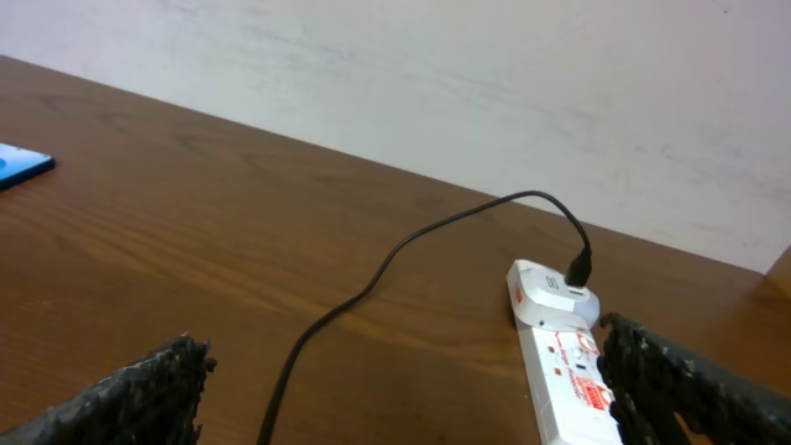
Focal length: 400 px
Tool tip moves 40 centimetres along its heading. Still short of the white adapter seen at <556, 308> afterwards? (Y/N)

N

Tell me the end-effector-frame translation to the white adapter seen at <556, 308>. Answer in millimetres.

The hand-frame displacement from the fingertips to the white adapter seen at <556, 308> is 134 millimetres right, 131 millimetres down and 198 millimetres forward.

